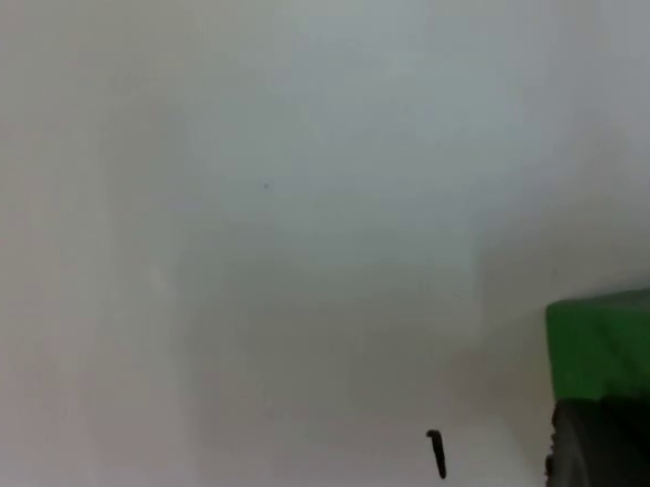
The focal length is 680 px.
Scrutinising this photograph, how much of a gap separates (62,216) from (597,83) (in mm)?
119

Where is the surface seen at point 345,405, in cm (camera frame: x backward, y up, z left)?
(-14.2, -3.4, -0.4)

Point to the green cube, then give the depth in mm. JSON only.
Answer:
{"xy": [616, 340], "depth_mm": 115}

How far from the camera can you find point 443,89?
0.150 meters

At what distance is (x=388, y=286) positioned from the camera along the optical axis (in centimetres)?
14.5

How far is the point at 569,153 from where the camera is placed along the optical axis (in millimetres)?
156

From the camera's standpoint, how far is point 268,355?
13.9 centimetres

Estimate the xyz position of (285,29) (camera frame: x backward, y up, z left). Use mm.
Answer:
(-143, 44, 8)

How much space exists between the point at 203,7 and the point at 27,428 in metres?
0.089

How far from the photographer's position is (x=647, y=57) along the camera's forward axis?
0.161m

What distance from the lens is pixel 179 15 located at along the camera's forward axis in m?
0.138

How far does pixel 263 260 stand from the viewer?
0.140 m

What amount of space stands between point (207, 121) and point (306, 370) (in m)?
0.055

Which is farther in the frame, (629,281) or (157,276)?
(629,281)

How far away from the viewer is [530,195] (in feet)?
0.503

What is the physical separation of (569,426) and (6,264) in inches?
4.08

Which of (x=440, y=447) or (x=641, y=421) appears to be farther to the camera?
(x=440, y=447)

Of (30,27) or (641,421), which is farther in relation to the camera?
(30,27)
